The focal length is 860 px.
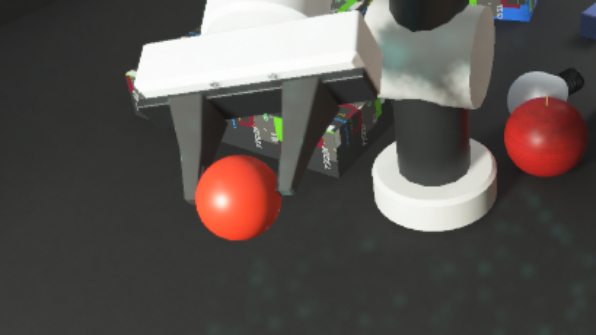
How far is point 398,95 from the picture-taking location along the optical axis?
71.1 centimetres

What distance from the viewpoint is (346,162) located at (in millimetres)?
844

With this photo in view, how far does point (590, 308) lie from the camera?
26.21 inches

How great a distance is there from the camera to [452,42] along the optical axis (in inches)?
26.11

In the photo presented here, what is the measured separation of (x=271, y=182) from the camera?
1.414ft

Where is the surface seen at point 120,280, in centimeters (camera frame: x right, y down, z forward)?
(-15.1, 9.6, 76.7)

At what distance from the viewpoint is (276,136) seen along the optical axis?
0.862 meters

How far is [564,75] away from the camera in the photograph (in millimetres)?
866

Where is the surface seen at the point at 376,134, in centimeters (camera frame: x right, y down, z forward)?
(8.1, -3.3, 88.2)

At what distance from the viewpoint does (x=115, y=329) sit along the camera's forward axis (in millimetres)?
720

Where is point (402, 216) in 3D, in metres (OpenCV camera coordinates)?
(0.092, 0.043, 0.760)

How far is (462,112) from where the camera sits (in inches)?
28.52
